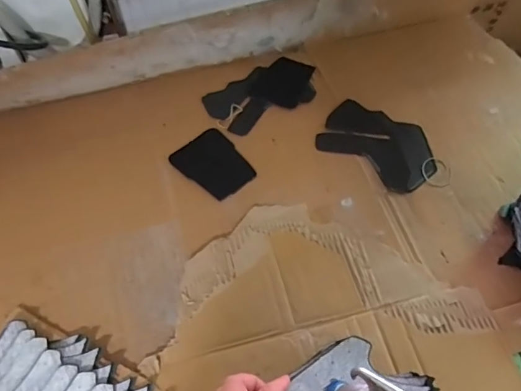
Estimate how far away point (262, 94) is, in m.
0.791
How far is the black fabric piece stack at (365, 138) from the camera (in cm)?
71.3
